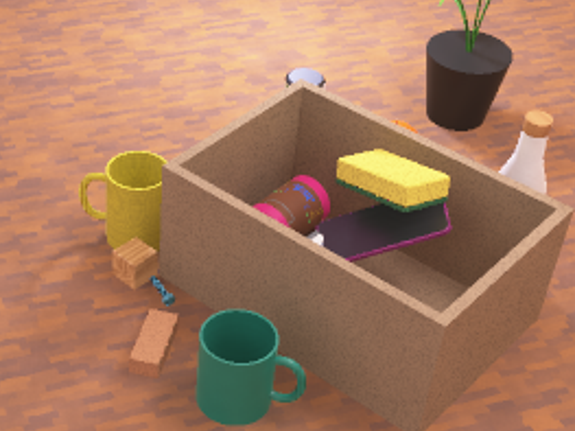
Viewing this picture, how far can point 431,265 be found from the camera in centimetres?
150.2

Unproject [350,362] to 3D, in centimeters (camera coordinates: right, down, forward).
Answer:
(6.9, 16.1, 129.3)

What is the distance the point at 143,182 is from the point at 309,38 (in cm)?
54.1

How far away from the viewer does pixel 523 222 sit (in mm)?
1381

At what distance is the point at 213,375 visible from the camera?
123.2cm

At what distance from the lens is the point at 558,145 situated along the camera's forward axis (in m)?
1.746

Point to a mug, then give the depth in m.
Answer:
(130, 204), 1.422 m

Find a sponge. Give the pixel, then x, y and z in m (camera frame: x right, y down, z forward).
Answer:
(392, 180), at (0.117, -0.039, 1.348)

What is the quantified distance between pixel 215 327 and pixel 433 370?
237 mm

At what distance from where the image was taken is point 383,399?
1.287m

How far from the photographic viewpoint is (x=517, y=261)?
126.7cm

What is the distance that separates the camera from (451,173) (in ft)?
4.640

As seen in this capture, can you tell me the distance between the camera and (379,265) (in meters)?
1.498

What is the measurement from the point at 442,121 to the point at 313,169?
0.281m

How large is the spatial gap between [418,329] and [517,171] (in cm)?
28.7

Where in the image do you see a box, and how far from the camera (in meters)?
(154,344), 1.321 meters

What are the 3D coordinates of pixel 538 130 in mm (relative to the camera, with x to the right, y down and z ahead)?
(278, -94, 1363)
